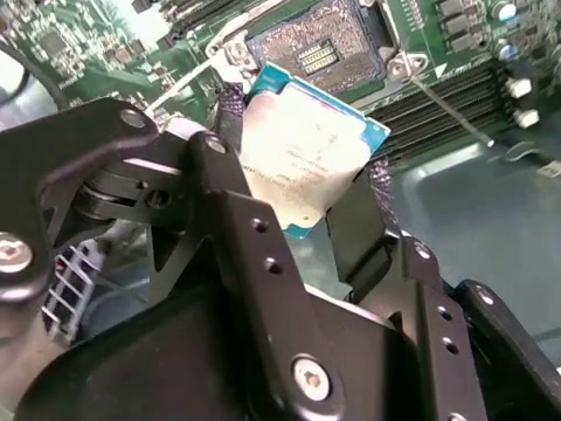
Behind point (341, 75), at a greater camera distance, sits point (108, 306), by 89 mm.
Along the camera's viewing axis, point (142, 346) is 62 mm out.
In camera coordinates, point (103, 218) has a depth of 99 mm.
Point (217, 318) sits 73 mm from the camera.
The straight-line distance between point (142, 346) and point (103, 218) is 45 mm.
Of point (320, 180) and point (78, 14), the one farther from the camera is point (78, 14).
